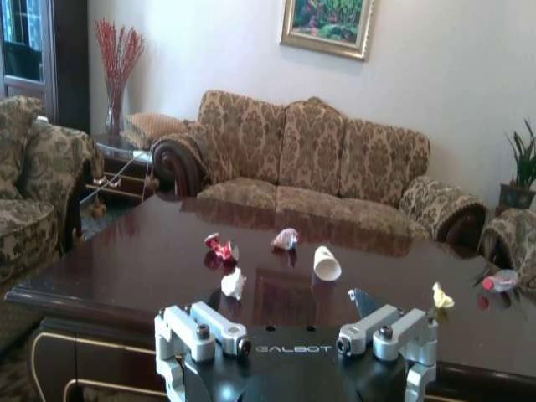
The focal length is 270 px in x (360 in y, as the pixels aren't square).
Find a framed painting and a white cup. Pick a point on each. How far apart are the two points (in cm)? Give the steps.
Framed painting: pixel (333, 27), depth ≈ 251.6 cm
White cup: pixel (327, 267), depth ≈ 88.2 cm
Difference in the image plane ≈ 145.2 cm
Depth difference = 251.6 − 88.2 = 163.4 cm
Total distance = √(difference in the image plane² + depth difference²) = √(145.2² + 163.4²) = 218.6 cm
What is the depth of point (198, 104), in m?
2.661
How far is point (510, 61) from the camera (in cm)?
252.5
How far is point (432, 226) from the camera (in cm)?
187.1
